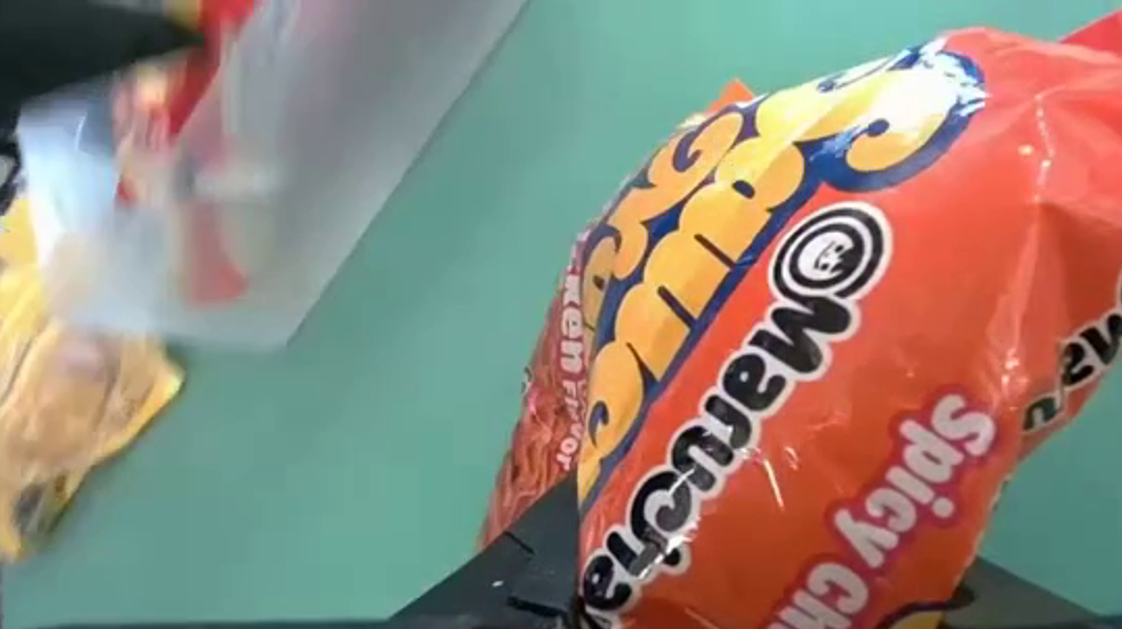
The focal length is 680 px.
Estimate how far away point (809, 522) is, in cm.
6.1
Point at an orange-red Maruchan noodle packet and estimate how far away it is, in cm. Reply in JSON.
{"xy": [890, 252], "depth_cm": 6.0}
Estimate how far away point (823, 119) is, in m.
0.07
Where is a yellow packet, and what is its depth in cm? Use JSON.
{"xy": [82, 385], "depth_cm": 30.6}
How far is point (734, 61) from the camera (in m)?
0.19
